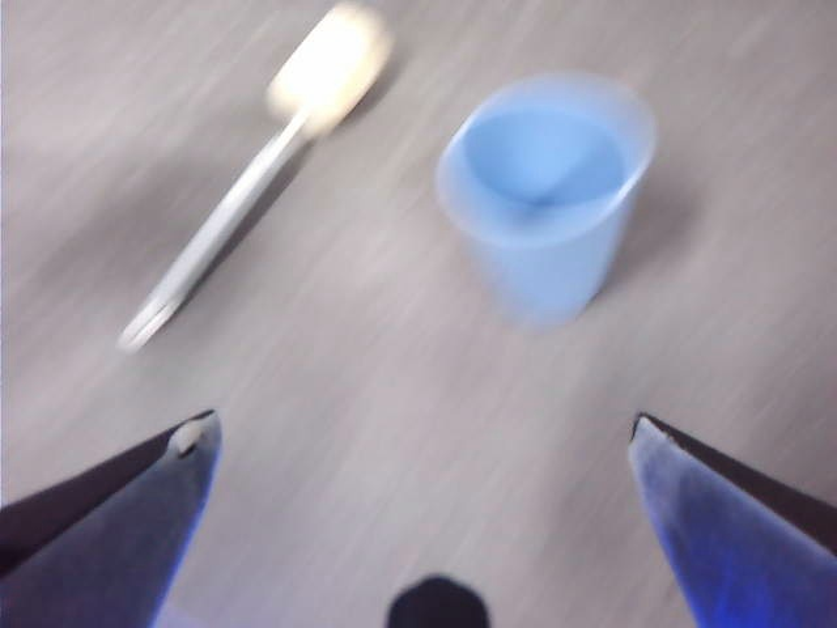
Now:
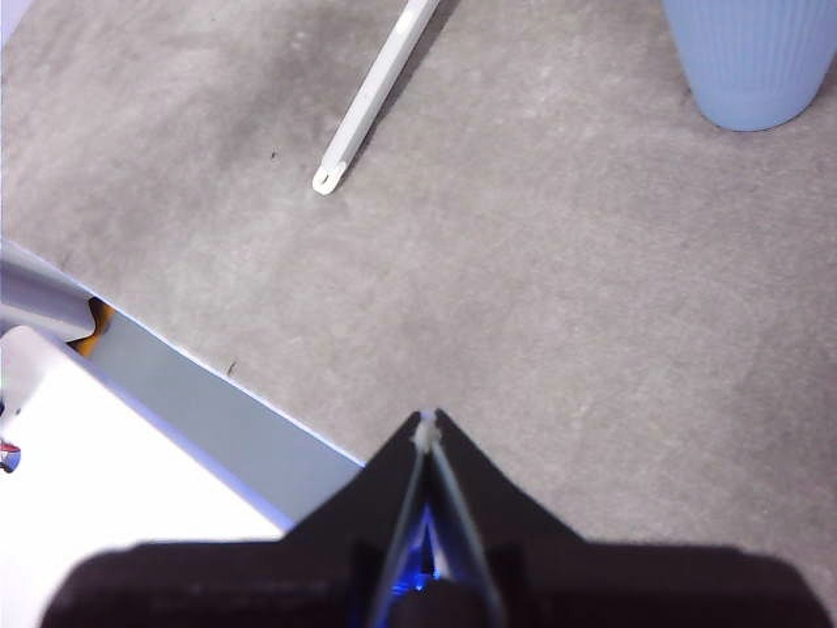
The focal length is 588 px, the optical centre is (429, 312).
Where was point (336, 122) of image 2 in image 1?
[158, 275]
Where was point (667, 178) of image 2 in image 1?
[467, 367]
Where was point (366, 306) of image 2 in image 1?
hidden
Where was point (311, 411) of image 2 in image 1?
hidden
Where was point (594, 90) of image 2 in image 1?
[408, 279]
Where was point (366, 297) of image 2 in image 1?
hidden
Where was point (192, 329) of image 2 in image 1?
out of view
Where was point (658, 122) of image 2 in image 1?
[460, 315]
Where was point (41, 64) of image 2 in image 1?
out of view
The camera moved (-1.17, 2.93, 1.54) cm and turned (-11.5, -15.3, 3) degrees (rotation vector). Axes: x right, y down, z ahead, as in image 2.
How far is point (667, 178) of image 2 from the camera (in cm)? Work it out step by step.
In image 1: (467, 367)
Lens distortion: small
Corrected for the turn = (467, 367) rotated by (11.5, 15.3, -3) degrees = (632, 241)
Parallax in y = 241 − 178 = 63 px
Pixels from centre = 241 − 312 = -71 px
Depth = (focal length × move down − pixels from centre × move ahead) ÷ parallax = (588 × 2.93 − (-71) × 1.54) ÷ 63 = (1722.84 − (-109.34)) ÷ 63 = 1832.18 ÷ 63 = 29.1 cm
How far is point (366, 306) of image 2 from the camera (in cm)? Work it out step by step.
In image 1: hidden, so can't triangulate
Estimated depth ≈ 35.2 cm
